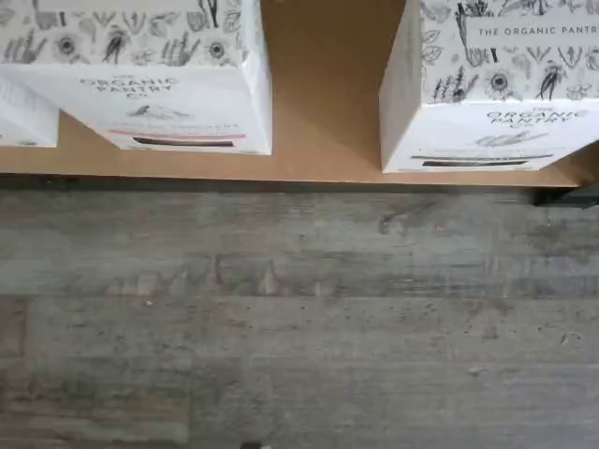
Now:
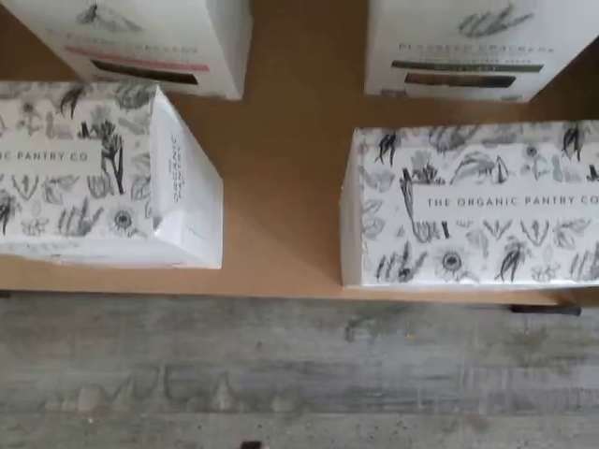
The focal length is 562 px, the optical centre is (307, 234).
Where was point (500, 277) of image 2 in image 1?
[540, 96]
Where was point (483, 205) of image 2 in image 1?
[526, 33]
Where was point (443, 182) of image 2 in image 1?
[492, 15]
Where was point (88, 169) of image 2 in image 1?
[187, 6]
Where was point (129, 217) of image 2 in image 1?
[222, 48]
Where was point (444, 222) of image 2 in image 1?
[493, 48]
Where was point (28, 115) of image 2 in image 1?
out of view
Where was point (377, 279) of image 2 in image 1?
[434, 99]
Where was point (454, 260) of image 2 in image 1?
[501, 81]
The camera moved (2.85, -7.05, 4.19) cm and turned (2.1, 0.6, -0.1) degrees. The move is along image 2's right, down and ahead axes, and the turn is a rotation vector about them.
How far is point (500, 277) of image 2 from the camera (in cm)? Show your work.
Same point in image 1: (540, 96)
Lens distortion: small
Corrected for the turn = (540, 96) rotated by (-2.1, -0.6, 0.1) degrees = (531, 119)
Shift in y = 119 − 277 = -158 px
Pixels from centre = 119 − 234 = -115 px
Depth = (focal length × move down − pixels from centre × move ahead) / shift = (562 × (-7.05) − (-115) × 4.19) / (-158) = (-3962.1 − (-481.85)) / (-158) = -3480.25 / (-158) = 22.0 cm
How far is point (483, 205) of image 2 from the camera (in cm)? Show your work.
Same point in image 1: (526, 33)
Lens distortion: small
Corrected for the turn = (526, 33) rotated by (-2.1, -0.6, 0.1) degrees = (517, 57)
Shift in y = 57 − 205 = -148 px
Pixels from centre = 57 − 234 = -177 px
Depth = (focal length × move down − pixels from centre × move ahead) / shift = (562 × (-7.05) − (-177) × 4.19) / (-148) = (-3962.1 − (-741.63)) / (-148) = -3220.47 / (-148) = 21.8 cm
